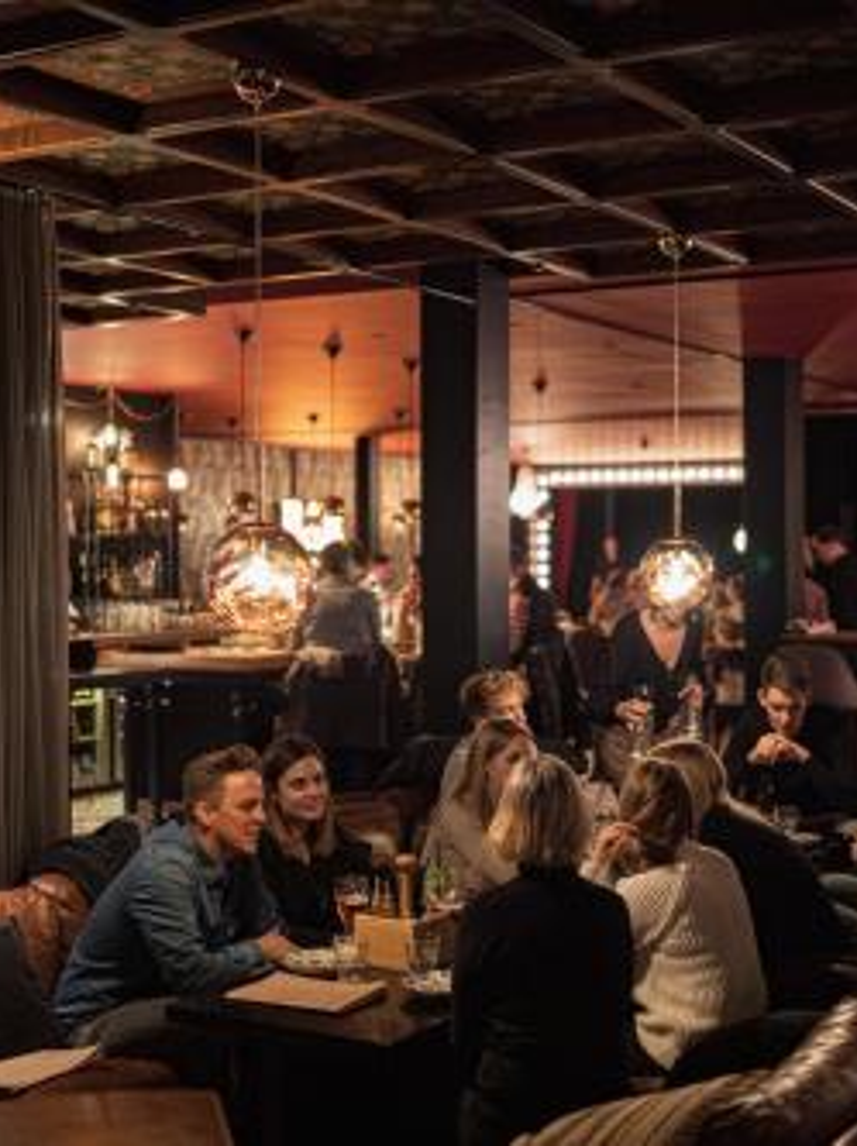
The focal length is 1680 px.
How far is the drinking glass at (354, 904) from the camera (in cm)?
434.4
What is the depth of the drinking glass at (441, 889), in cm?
446.9
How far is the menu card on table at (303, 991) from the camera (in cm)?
390.4
